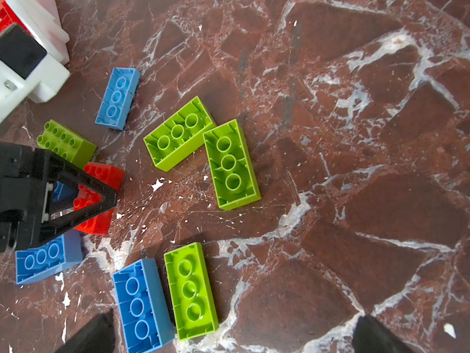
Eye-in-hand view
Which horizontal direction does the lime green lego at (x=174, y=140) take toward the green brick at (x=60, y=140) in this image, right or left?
left
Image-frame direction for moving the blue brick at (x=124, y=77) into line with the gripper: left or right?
right
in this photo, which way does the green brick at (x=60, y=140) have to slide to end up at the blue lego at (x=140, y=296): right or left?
right
